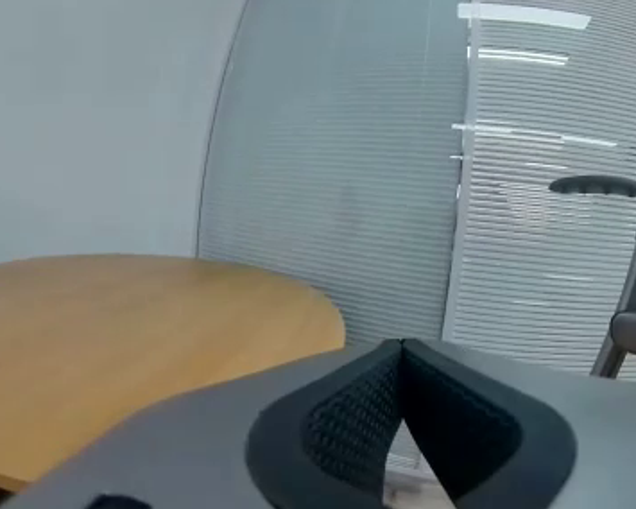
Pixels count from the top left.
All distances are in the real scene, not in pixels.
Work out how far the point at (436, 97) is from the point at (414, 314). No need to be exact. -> Best guess: 28 inches.
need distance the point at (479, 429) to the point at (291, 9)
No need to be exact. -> I'd say 53 inches.
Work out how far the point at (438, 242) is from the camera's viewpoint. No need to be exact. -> Its depth is about 30 inches.
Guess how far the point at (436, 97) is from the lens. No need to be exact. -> The depth is 27 inches.
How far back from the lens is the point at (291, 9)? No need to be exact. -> Depth: 35 inches.
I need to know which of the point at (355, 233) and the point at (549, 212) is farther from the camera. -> It's the point at (355, 233).
